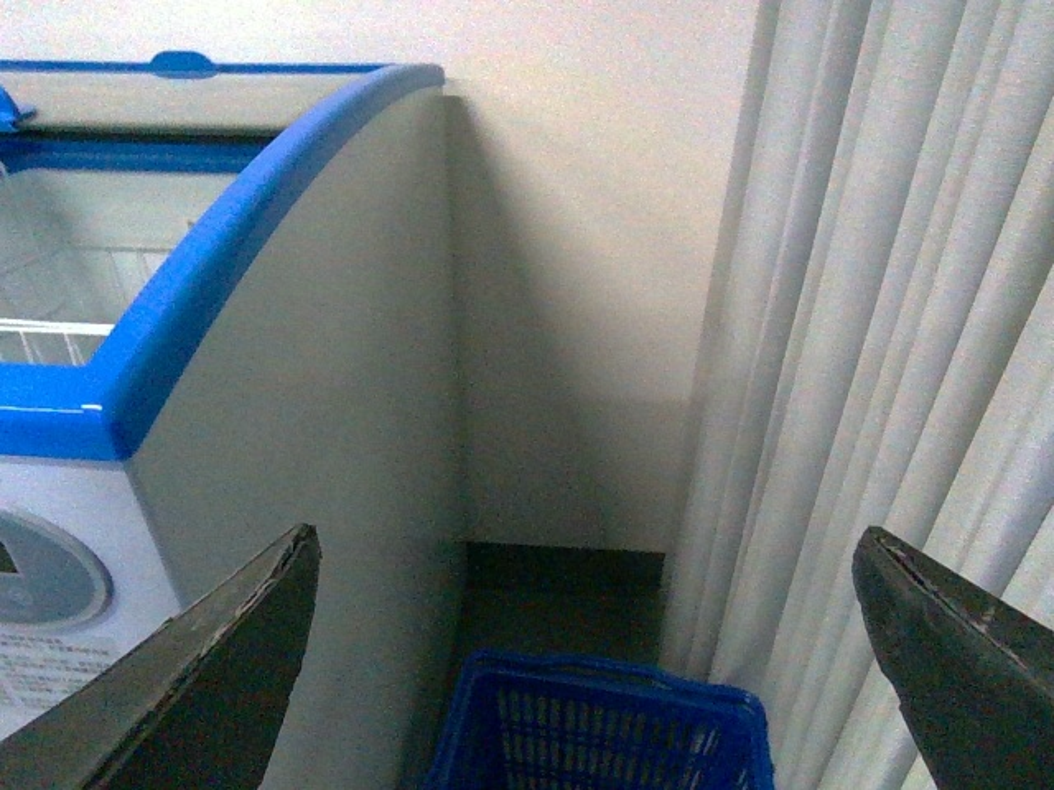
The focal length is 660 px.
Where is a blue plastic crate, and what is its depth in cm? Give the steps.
Pixel: (593, 724)
Edge pixels: (447, 720), (764, 720)
Size in the image = 764 - 447 = 317 px
Real size: about 30.1 cm
Depth = focal length * real size / size in the image = 660 * 30.1 / 317 = 62.7 cm
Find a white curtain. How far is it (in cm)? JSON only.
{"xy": [890, 329], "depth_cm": 40.8}
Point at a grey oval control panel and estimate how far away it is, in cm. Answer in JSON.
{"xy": [41, 575], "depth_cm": 27.5}
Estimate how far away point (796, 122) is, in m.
0.489
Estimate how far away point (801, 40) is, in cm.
47.6
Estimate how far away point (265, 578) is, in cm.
8.3
